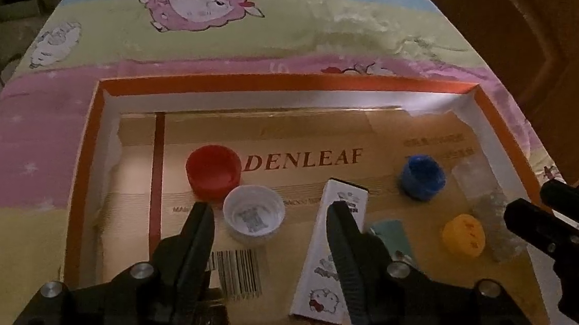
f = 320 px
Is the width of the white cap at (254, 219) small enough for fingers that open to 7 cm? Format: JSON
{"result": true}

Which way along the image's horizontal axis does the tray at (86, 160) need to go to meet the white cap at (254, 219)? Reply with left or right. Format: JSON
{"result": "right"}

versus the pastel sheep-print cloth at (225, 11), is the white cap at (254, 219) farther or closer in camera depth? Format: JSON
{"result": "closer"}

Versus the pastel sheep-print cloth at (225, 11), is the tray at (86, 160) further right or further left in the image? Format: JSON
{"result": "left"}

